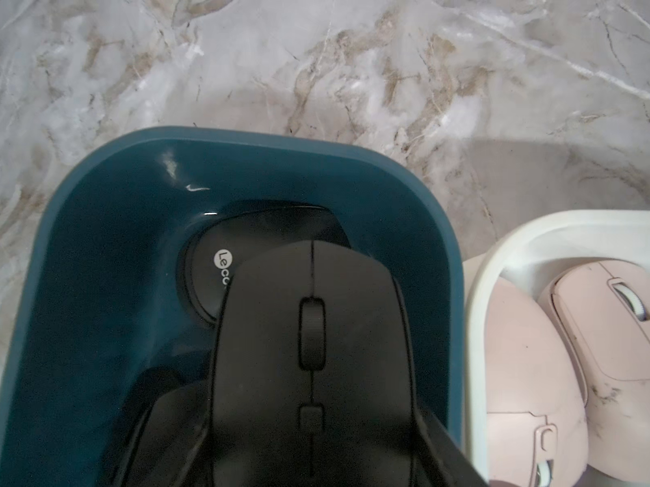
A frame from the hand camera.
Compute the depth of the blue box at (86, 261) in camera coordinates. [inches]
4.4 in.
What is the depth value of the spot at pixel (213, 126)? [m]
0.178 m.
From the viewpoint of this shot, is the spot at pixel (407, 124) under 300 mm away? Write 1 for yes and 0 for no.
1
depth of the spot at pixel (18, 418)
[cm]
8.9 cm.
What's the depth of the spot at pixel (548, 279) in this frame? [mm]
168 mm.
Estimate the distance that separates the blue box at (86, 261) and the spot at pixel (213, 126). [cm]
10.8 cm.
